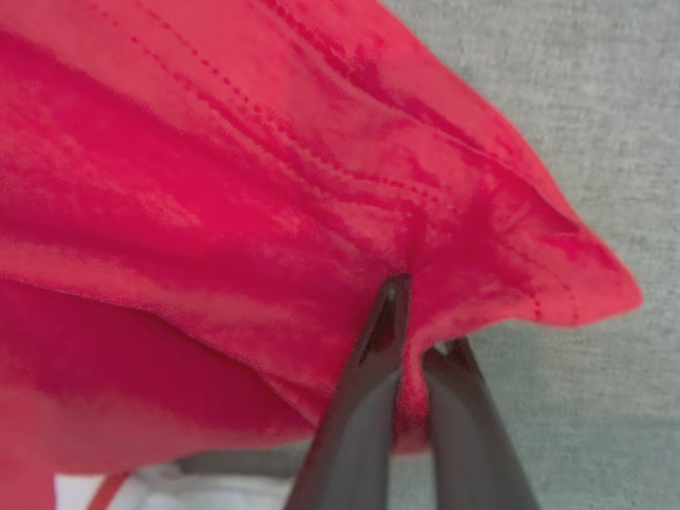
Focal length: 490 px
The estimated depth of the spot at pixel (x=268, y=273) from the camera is 9.6cm.
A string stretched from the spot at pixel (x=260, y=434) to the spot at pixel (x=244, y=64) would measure 7.5cm.
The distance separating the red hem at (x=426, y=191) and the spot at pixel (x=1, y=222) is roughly 8.2cm.
